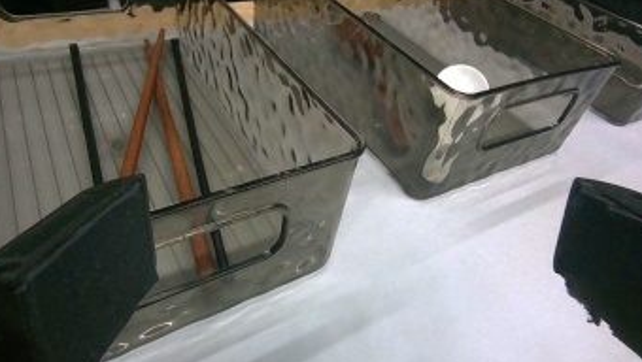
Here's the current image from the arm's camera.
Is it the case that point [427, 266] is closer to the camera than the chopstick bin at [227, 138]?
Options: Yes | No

Yes

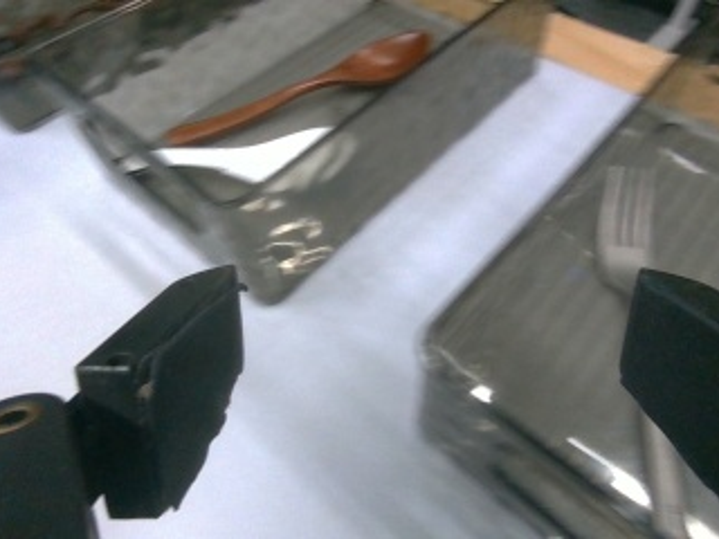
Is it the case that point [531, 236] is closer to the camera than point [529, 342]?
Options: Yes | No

Yes

